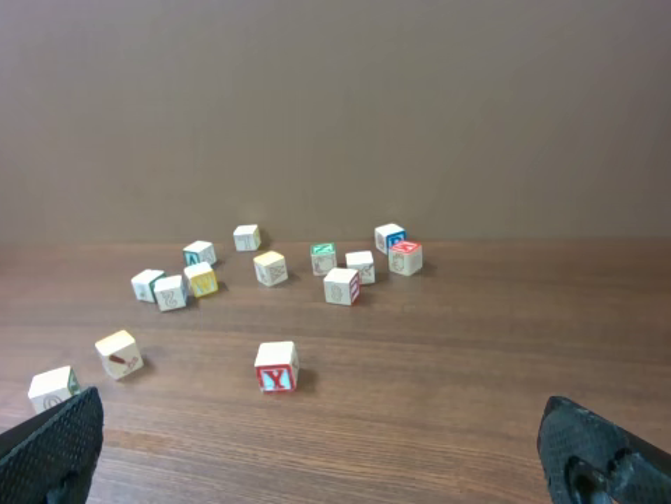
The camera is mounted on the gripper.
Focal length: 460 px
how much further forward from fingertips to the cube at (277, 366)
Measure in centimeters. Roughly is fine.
23 cm in the pointing direction.
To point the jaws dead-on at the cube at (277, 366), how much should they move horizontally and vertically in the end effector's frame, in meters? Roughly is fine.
Go 0.04 m to the left and 0.17 m down.
